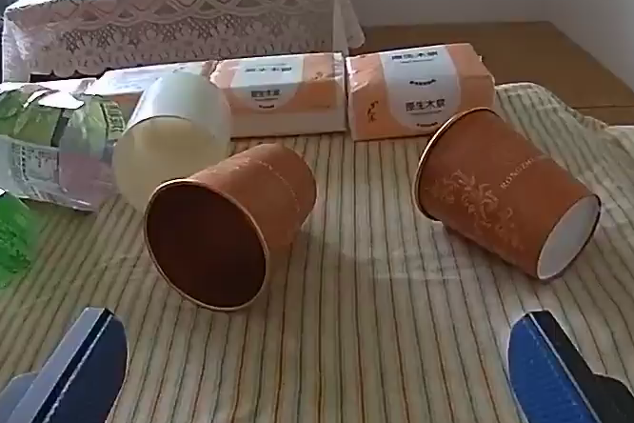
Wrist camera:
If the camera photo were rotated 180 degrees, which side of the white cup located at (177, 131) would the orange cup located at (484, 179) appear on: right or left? Left
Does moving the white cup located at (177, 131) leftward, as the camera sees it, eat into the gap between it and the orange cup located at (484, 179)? No
